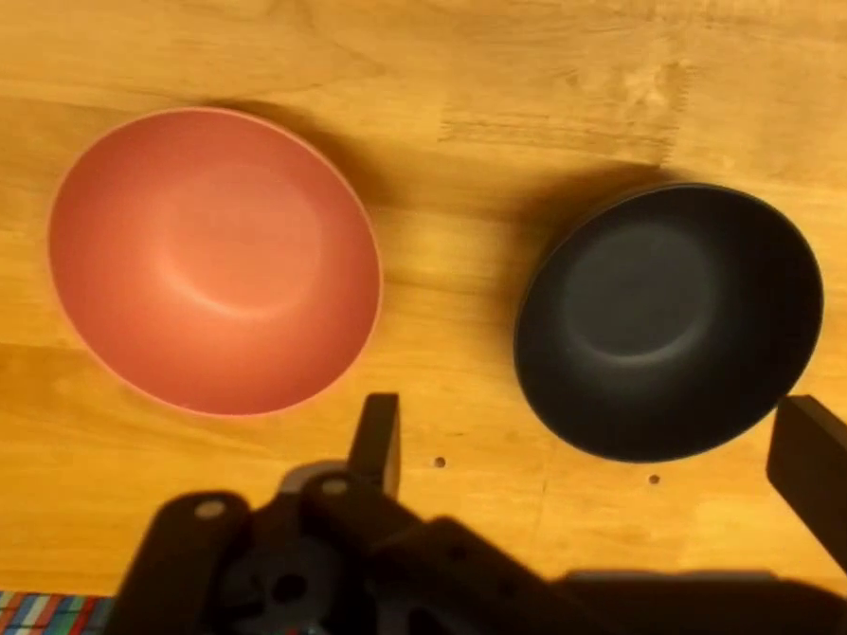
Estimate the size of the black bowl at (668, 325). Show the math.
Real span ≈ 17.7 cm
Opposite edges: (525, 395), (811, 252)
Span in pixels = √((811 - 525)² + (395 - 252)²) = 320 px
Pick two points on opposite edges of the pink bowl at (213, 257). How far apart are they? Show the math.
Real span ≈ 17.3 cm
Opposite edges: (50, 261), (379, 261)
Span in pixels = 379 - 50 = 329 px
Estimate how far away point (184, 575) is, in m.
0.092
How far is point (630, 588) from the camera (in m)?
0.094
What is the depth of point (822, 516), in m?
0.139
